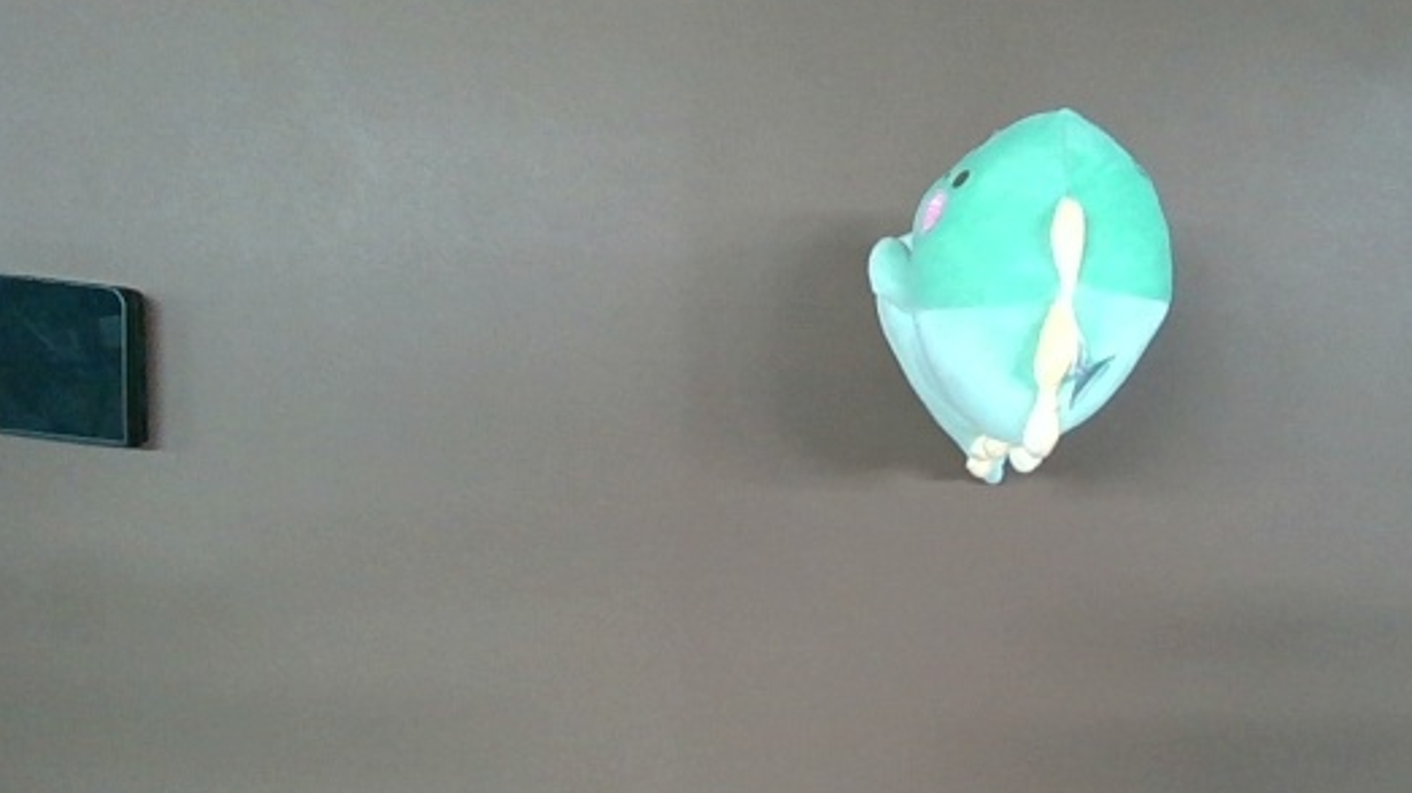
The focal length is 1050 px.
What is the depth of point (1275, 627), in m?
0.590
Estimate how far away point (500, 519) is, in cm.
57.7
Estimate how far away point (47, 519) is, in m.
0.575
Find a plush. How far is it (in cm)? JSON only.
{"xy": [1032, 281], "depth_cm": 37.9}
